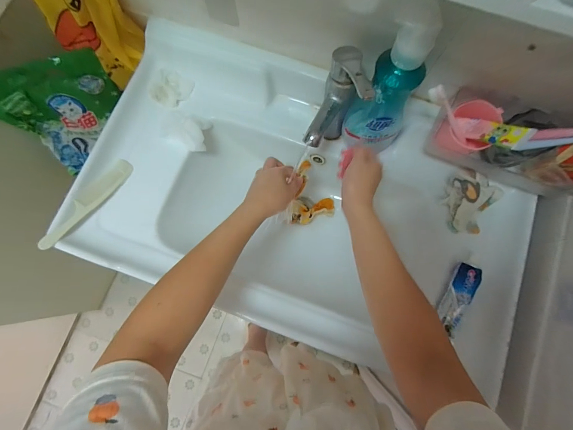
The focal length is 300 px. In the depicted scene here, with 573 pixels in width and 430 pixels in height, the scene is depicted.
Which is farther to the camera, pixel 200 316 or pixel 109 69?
pixel 109 69

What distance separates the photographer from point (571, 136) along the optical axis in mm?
433

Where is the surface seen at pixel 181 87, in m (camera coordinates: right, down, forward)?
(-0.221, -0.269, 0.626)

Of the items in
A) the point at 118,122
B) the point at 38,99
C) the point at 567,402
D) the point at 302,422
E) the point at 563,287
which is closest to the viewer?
the point at 302,422

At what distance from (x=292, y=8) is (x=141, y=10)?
315mm

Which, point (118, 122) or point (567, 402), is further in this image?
point (118, 122)

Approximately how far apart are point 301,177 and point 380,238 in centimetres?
17.4

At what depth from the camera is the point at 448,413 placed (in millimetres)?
271

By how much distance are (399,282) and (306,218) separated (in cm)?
33.8

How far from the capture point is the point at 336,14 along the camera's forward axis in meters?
0.45

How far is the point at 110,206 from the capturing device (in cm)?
57.3

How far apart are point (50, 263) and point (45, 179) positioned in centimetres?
24.1

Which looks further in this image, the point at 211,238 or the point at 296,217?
the point at 296,217

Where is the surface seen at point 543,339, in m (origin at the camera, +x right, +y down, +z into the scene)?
(0.398, 0.194, 0.460)

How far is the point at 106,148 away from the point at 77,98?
0.22 meters

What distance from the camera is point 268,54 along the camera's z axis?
57.3cm

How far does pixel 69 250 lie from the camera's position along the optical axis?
20.59 inches

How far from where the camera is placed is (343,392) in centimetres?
50.9

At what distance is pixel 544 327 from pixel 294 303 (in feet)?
1.31

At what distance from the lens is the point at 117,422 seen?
0.743 feet

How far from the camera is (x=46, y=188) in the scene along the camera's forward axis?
32.62 inches

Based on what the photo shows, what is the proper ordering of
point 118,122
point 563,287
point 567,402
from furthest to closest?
point 118,122 → point 563,287 → point 567,402

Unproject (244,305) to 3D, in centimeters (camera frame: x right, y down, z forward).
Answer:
(-7.4, 15.9, 51.9)
